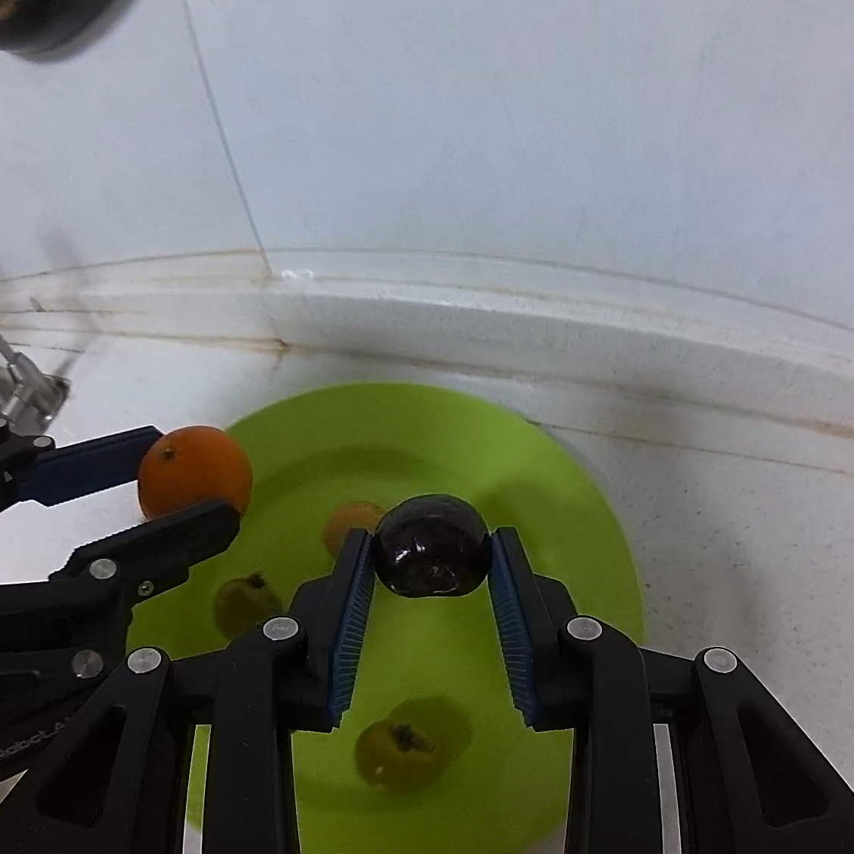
Question: Looking through the camera, how would the brownish fruit @ (363, 515) have to move, left/right, up/down and forward/back, to end up at the green plate @ (384, 443)? Measure in metres. Positive means right and up and forward.
Answer: [0.005, 0.025, 0.036]

Question: So to get the dark fruit @ (430, 549) to the green plate @ (384, 443), are we moving it closer to the camera or farther from the camera?
Answer: farther

Question: Quick check: is the dark fruit @ (430, 549) less than 0.016 m wide?
Answer: No.

